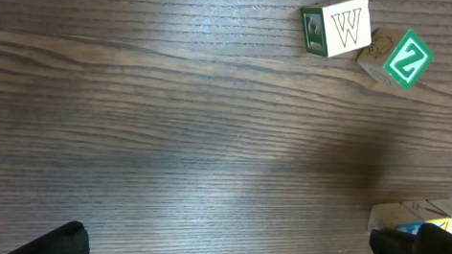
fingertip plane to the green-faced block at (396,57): 0.130 m
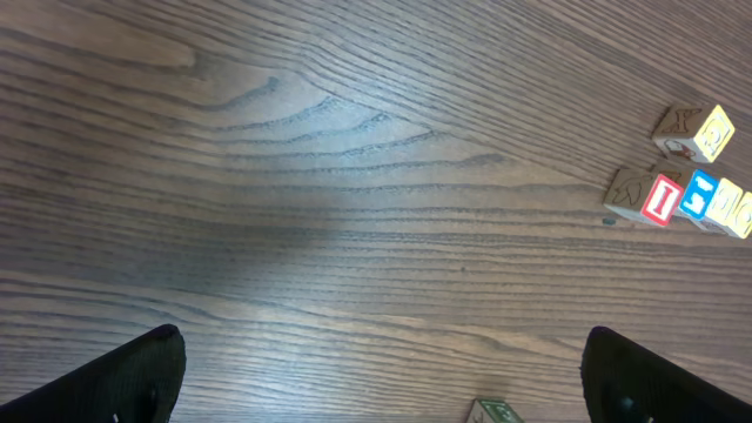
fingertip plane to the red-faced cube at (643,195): 0.166 m
